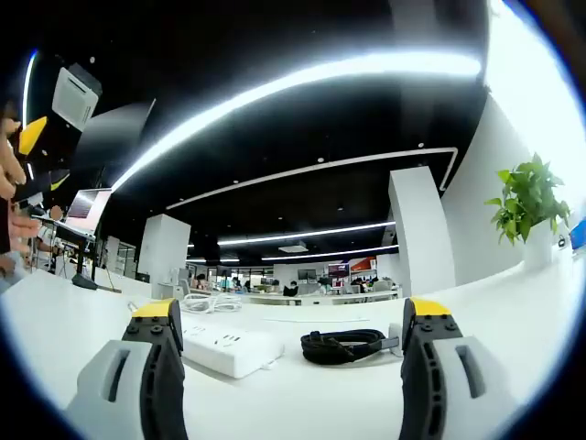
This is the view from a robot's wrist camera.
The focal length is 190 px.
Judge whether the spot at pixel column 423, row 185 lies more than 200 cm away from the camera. yes
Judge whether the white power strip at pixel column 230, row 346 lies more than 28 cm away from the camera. no
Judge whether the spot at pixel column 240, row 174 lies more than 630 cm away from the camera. no
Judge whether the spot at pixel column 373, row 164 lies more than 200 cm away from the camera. yes
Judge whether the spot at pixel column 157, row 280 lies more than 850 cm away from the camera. no
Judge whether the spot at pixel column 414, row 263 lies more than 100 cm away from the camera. yes
